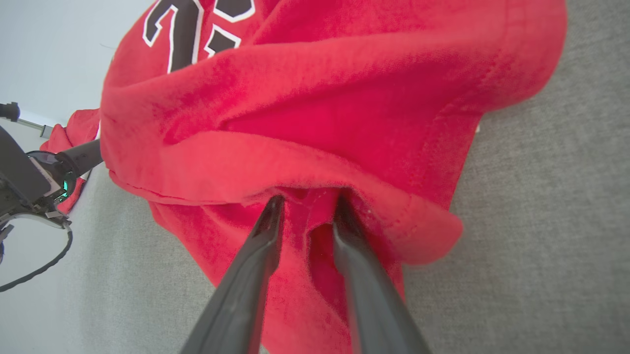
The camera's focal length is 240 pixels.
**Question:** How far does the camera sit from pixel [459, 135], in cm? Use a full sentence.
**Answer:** From where the picture was taken, pixel [459, 135] is about 8.9 cm away.

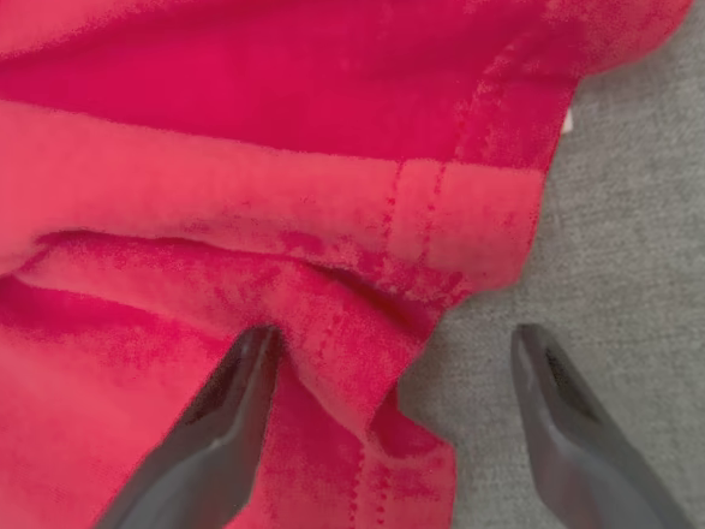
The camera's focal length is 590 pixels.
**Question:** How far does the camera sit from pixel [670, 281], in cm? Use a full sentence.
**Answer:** From where the picture was taken, pixel [670, 281] is about 8.9 cm away.

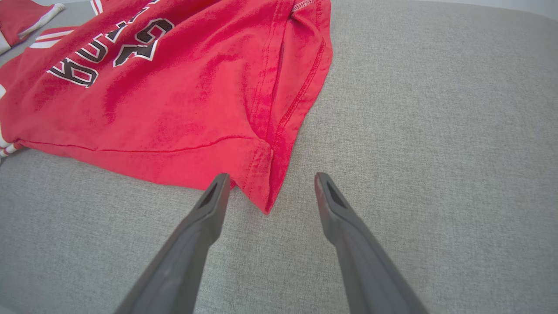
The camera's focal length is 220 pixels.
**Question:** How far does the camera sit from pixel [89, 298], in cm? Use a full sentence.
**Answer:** From where the picture was taken, pixel [89, 298] is about 15.0 cm away.

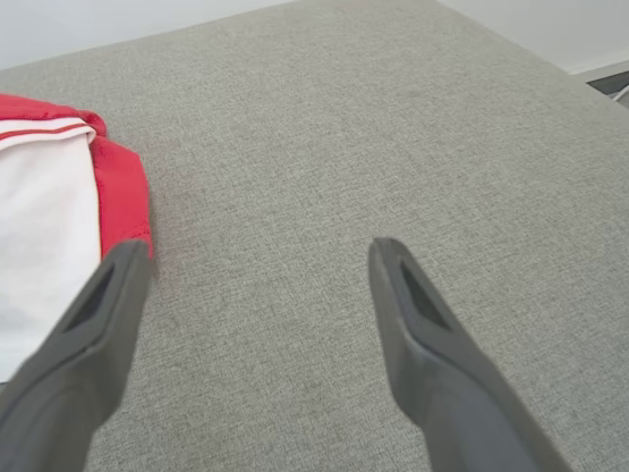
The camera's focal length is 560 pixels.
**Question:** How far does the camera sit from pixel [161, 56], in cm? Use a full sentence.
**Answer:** From where the picture was taken, pixel [161, 56] is about 41.7 cm away.

